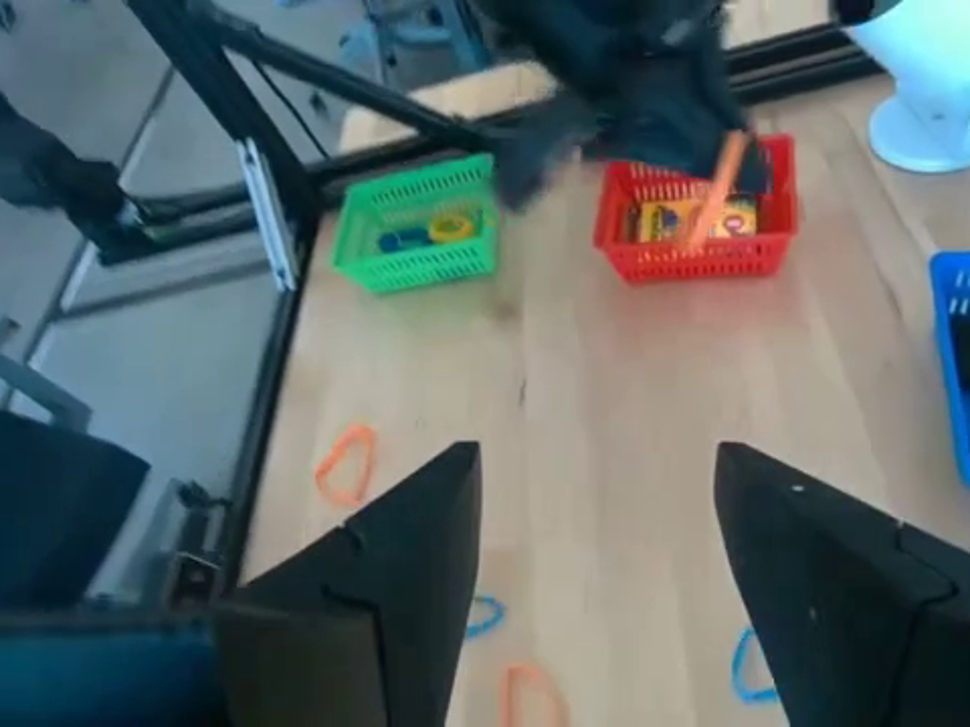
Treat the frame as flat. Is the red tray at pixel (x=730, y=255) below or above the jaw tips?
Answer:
above
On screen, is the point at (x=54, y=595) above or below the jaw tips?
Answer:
below
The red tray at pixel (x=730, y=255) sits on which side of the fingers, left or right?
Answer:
right
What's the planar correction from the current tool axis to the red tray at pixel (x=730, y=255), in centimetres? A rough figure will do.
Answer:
13 cm to the right and 5 cm down
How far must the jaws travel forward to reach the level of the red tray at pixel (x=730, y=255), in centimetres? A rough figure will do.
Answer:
roughly 41 cm
